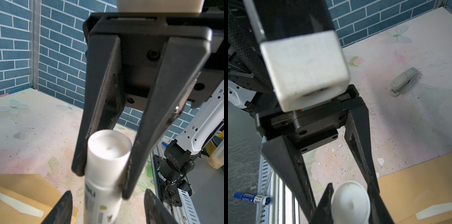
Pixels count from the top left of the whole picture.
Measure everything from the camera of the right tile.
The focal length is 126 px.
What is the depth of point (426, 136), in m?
0.346
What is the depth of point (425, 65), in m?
0.441
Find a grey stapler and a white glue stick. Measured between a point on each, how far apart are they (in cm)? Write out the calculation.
Grey stapler: pixel (404, 81), depth: about 38.3 cm
White glue stick: pixel (350, 201), depth: about 7.4 cm
Difference across the image: about 22.3 cm
Depth difference = 38.3 - 7.4 = 30.9 cm
Total distance = sqrt(difference across the image^2 + depth difference^2) = sqrt(22.3^2 + 30.9^2) = 38.1 cm
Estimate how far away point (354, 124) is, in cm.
11.9
